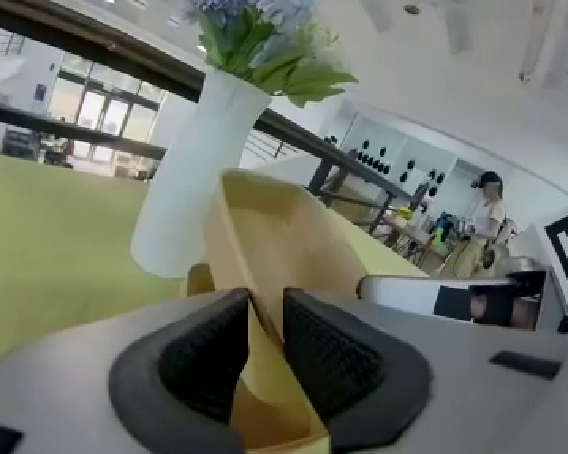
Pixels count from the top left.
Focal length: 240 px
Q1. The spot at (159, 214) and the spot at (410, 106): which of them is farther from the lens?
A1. spot at (410, 106)

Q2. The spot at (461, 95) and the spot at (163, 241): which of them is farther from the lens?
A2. spot at (461, 95)

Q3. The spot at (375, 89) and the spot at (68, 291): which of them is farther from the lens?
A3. spot at (375, 89)

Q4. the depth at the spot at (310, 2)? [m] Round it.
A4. 0.12

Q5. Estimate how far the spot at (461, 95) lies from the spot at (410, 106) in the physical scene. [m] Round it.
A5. 0.90

